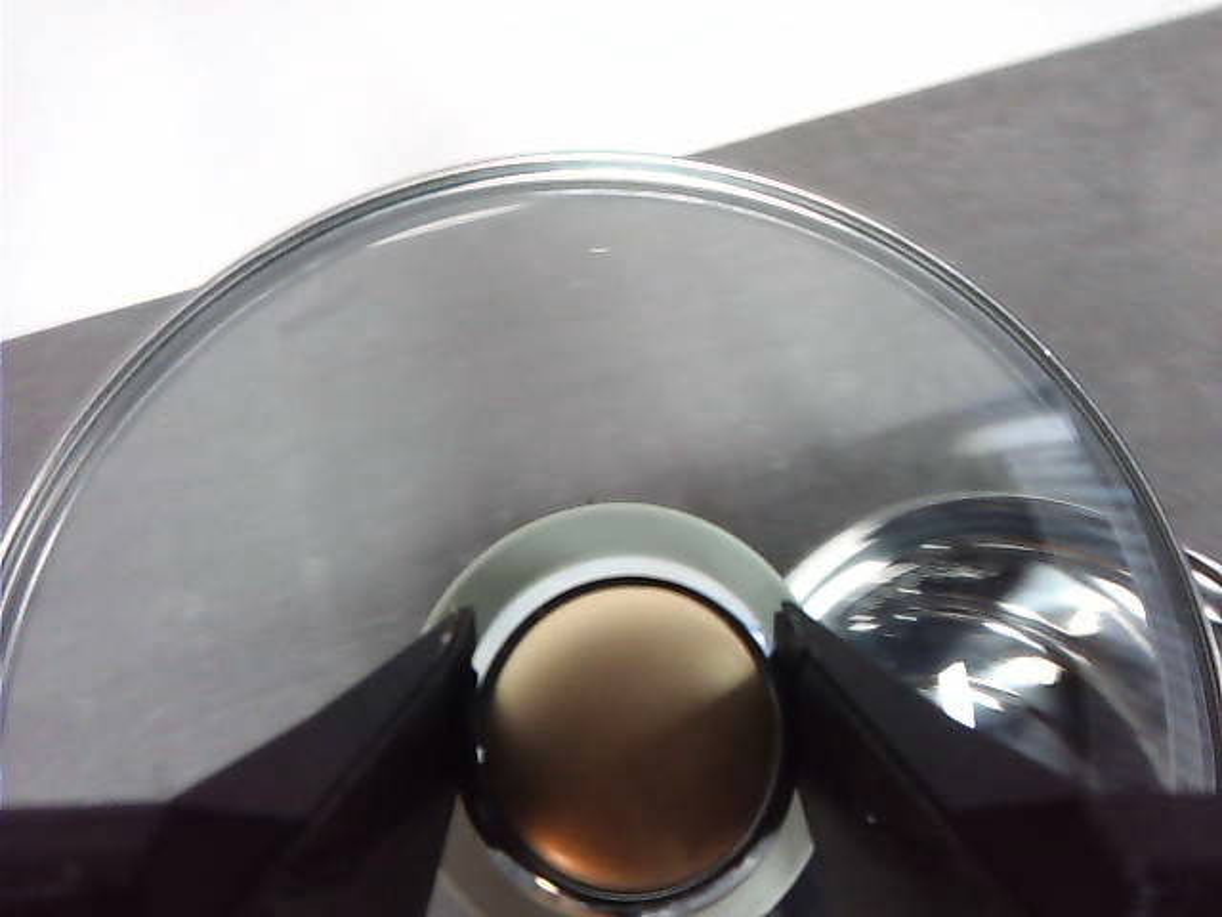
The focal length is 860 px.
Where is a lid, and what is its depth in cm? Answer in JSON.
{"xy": [485, 348], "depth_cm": 54.3}
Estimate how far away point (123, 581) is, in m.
0.478
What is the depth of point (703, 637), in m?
0.108
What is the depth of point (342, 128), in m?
0.568
